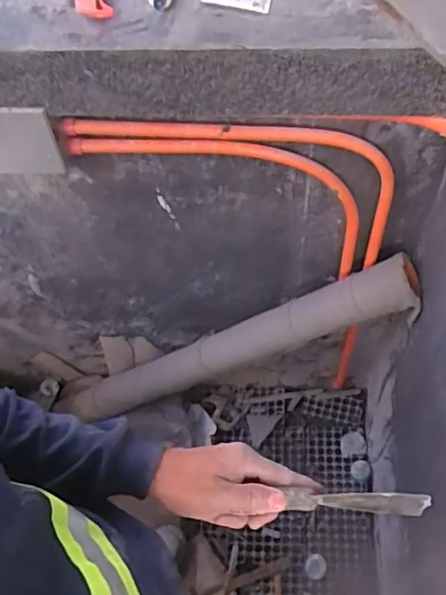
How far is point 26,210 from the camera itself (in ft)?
3.496

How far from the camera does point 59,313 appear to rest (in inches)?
55.14

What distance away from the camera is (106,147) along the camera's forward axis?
0.899 metres

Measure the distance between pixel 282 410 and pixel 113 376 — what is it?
510mm

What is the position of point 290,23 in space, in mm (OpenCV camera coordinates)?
(91, -367, 770)

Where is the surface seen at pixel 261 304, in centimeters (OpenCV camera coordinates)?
(9.0, 1.7, 131.1)

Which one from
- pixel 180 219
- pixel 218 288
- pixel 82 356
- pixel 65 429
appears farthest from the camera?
pixel 82 356

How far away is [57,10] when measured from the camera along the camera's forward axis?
29.63 inches

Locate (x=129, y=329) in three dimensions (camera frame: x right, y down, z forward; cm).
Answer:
(-24.5, 8.5, 148.2)

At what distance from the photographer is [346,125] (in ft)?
2.945

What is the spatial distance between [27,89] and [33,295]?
0.648m

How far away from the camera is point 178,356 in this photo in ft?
4.640

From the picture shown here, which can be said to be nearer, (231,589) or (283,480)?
(283,480)

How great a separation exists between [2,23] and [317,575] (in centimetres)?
136.0

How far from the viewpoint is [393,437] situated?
1304 mm

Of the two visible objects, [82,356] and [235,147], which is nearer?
[235,147]

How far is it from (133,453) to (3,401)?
0.401ft

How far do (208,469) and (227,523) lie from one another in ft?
0.227

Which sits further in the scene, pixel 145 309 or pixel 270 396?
pixel 270 396

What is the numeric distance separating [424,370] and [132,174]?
657 millimetres

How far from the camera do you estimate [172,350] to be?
150.3 cm

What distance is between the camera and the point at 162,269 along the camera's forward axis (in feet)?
4.071

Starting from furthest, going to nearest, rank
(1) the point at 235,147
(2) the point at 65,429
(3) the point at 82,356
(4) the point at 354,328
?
1. (3) the point at 82,356
2. (4) the point at 354,328
3. (1) the point at 235,147
4. (2) the point at 65,429
